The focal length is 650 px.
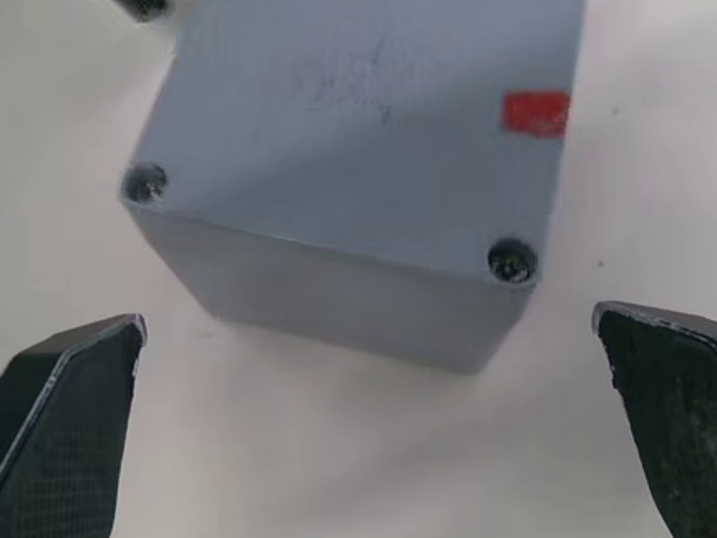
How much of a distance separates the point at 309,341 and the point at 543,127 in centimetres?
7.4

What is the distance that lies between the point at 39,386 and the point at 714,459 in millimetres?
76

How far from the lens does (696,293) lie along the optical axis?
15.4cm

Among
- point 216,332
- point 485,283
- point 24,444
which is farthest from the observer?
point 216,332

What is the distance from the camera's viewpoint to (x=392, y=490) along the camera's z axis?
141 millimetres

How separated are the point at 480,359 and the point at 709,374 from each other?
5.9 centimetres

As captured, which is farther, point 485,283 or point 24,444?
point 485,283

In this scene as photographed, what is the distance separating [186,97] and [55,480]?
72mm

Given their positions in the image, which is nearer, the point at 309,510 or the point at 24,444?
the point at 24,444

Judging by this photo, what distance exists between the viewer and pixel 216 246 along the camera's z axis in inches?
4.63

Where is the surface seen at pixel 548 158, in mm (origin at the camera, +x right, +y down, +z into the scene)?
(31, -18, 110)

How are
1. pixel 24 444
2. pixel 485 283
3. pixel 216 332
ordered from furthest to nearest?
pixel 216 332, pixel 485 283, pixel 24 444

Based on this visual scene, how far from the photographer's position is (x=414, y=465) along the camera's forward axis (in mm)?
143

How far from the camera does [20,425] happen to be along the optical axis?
0.063 m

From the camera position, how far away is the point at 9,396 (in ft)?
0.219

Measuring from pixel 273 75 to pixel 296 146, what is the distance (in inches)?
0.63

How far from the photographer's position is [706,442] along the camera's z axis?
0.251ft

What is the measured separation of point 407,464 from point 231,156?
77 millimetres

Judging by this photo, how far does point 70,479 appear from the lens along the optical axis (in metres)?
0.070

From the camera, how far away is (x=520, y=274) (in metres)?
0.103

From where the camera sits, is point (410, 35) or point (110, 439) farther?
point (410, 35)

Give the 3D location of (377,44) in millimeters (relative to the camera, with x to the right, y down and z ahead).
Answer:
(3, -41, 120)

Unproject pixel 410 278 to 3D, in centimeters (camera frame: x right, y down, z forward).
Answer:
(0.8, 0.2, 10.8)
